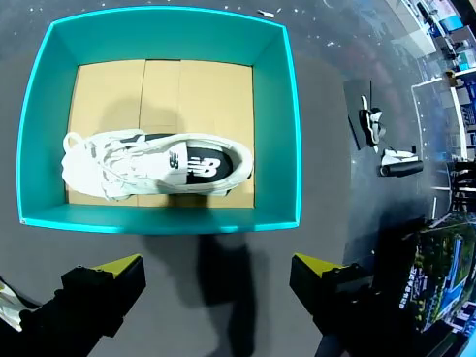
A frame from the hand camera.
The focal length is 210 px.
How wide is the white shoe where the fingers would close on it? Tell me briefly. Answer: It's about 7.1 centimeters across.
Checking: how far is the white shoe from my camera right now? Tell me briefly. Answer: Around 24.7 centimeters.
